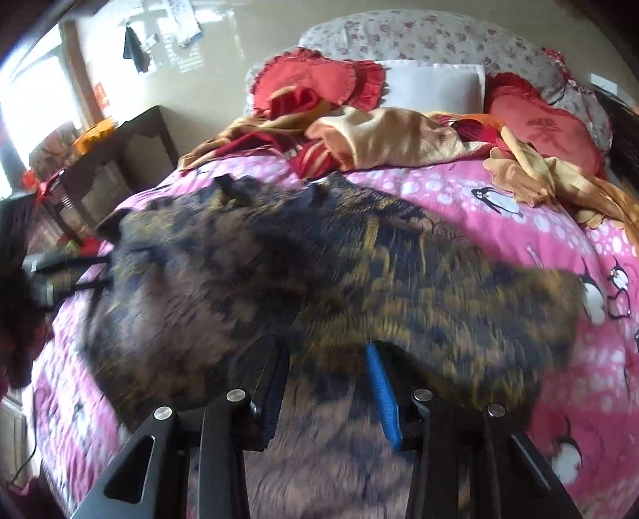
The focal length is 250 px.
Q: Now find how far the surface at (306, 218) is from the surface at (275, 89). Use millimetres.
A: 649
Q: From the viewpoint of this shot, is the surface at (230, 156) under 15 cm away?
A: No
